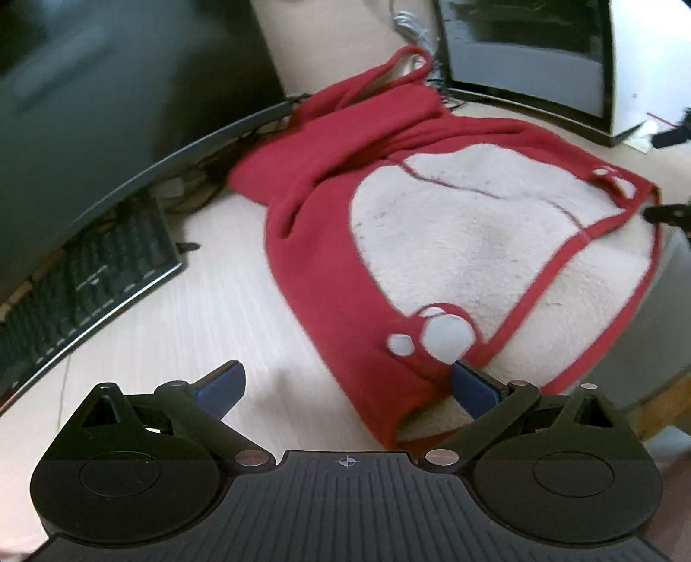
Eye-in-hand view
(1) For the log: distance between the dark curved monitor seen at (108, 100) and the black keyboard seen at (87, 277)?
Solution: 20.2 centimetres
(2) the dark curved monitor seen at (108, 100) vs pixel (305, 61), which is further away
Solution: pixel (305, 61)
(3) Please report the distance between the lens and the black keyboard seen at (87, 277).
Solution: 26.7 centimetres
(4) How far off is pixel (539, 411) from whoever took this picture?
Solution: 7.8 centimetres
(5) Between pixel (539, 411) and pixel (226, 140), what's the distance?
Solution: 37.4 centimetres
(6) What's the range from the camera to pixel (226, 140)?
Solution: 32.2 centimetres
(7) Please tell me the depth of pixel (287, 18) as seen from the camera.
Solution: 41.6 centimetres
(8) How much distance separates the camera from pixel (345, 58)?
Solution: 50.4 centimetres
